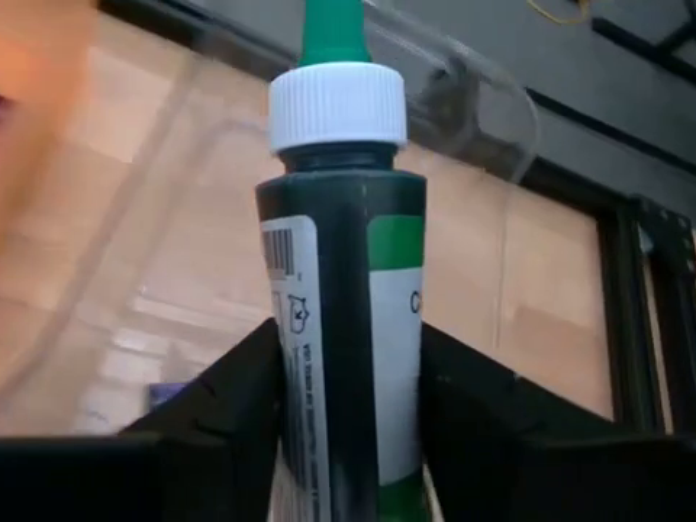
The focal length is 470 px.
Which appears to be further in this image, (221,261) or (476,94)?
(476,94)

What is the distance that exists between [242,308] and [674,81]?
2.83 metres

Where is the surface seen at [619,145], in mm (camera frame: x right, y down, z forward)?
(1088, -465, 1990)

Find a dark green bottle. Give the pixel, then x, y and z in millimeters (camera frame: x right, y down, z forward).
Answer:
(342, 261), at (-1, 0, 77)

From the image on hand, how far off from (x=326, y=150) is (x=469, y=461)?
5.4 centimetres

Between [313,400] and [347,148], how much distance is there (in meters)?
0.04

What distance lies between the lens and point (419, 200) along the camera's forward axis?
0.273ft

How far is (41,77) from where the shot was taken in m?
0.25

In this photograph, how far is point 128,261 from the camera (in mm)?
239

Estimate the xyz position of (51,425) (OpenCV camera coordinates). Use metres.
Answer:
(-0.133, 0.074, 0.199)

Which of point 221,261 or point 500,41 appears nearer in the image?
point 221,261

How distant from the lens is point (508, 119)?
0.36m

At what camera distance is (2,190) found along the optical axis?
22.3 centimetres

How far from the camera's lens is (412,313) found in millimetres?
83

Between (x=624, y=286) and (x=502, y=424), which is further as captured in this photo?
(x=624, y=286)

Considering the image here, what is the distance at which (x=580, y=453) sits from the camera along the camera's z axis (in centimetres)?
5.1

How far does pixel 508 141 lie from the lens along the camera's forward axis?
0.37 meters

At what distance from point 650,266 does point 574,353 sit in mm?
109
